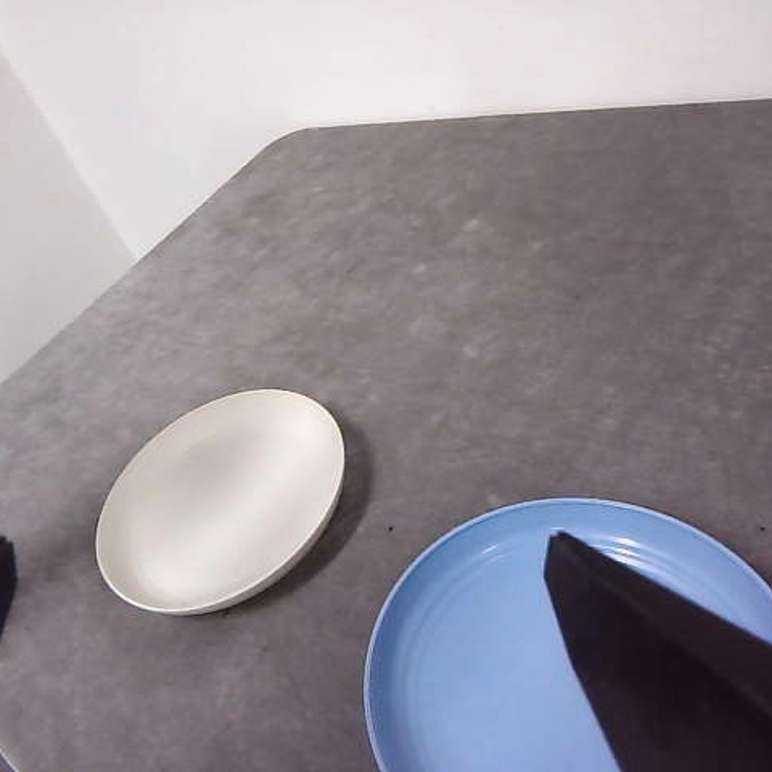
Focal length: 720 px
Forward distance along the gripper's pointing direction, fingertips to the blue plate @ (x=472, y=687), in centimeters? 18.9 cm
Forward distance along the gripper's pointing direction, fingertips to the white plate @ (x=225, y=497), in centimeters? 38.0 cm
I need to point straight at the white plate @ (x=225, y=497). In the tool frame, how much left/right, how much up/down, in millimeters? left: 42 mm; down: 210 mm
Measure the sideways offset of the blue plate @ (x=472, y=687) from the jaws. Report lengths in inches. right: 3.9 in
